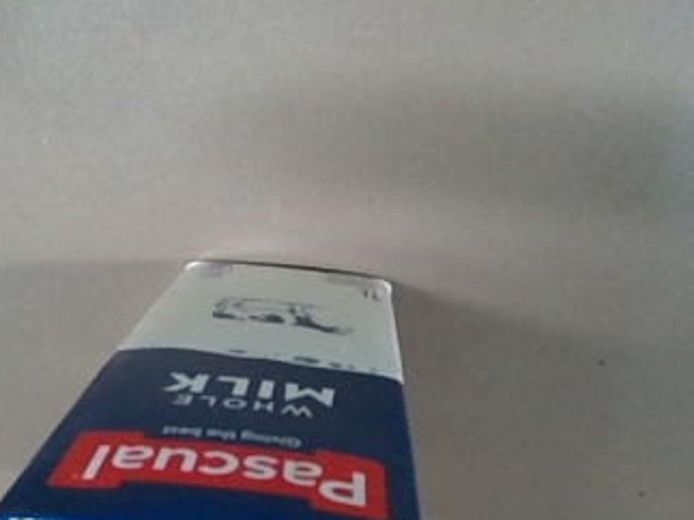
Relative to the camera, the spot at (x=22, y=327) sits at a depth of 11.9 inches.
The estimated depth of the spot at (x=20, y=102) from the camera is 11.3 inches.
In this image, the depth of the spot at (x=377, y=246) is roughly 12.0 inches.
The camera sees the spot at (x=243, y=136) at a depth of 11.6 inches.
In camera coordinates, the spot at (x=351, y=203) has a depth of 11.8 inches.
